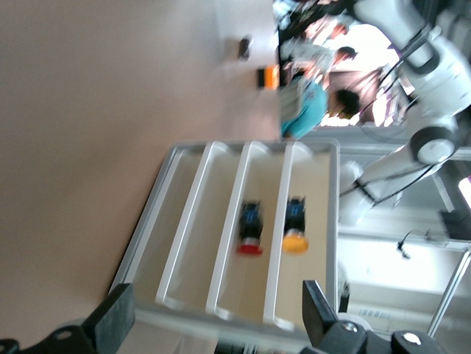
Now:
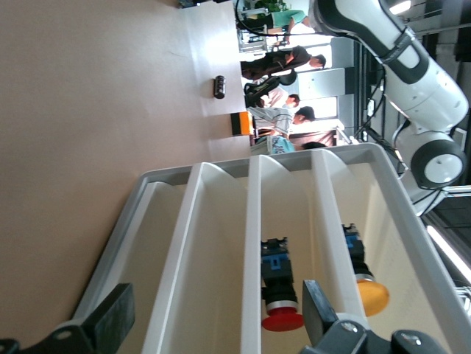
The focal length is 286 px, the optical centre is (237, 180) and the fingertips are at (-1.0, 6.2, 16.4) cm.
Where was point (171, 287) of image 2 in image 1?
[185, 226]
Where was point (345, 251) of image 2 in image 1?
[283, 217]
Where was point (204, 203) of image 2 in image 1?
[211, 171]
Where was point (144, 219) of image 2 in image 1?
[172, 180]
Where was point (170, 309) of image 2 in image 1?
[183, 238]
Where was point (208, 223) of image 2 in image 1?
[214, 184]
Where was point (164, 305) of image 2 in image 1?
[180, 236]
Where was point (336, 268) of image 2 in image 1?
[275, 226]
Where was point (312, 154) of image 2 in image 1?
[286, 146]
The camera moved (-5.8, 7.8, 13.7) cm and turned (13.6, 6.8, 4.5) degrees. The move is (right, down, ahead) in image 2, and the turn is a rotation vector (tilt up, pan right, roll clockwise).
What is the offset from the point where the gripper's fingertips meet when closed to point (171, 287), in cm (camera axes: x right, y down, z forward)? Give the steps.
In image 1: (185, 226)
Lens distortion: small
Without the rotation = (185, 226) rotated by (-13.6, -6.8, -4.5) degrees = (151, 308)
Parallax in y = 308 - 287 = 21 px
Pixels from centre = 308 - 180 = 128 px
Depth = (focal length * move down - pixels from centre * move ahead) / parallax = (286 * 7.8 - 128 * 13.7) / 21 = (2230.8 - 1753.6) / 21 = 477.2 / 21 = 22.7 cm
Right of the camera = (x - centre x) * depth / focal length = (171 - 237) * 22.7 / 286 = -5.2 cm
Down from the camera = (y - centre y) * depth / focal length = (287 - 180) * 22.7 / 286 = 8.5 cm
From the fingertips = (right, down, depth) - fingertips = (-5.2, 8.5, 22.7) - (-1.0, 6.2, 16.4) = (-4.2, 2.3, 6.3) cm
Between the fingers? no
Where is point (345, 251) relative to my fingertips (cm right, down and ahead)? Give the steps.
In image 1: (283, 217)
Lens distortion: small
Without the rotation = (283, 217) rotated by (-13.6, -6.8, -4.5) degrees = (256, 286)
Parallax in x = 256 - 345 = -89 px
Pixels from centre = 256 - 237 = 19 px
Depth = (focal length * move right - pixels from centre * move ahead) / parallax = (286 * (-5.8) - 19 * 13.7) / (-89) = (-1658.8 - 260.3) / (-89) = -1919.1 / (-89) = 21.6 cm
Right of the camera = (x - centre x) * depth / focal length = (345 - 237) * 21.6 / 286 = 8.2 cm
Down from the camera = (y - centre y) * depth / focal length = (251 - 180) * 21.6 / 286 = 5.4 cm
From the fingertips = (right, down, depth) - fingertips = (8.2, 5.4, 21.6) - (-1.0, 6.2, 16.4) = (9.2, -0.8, 5.2) cm
Between the fingers? no
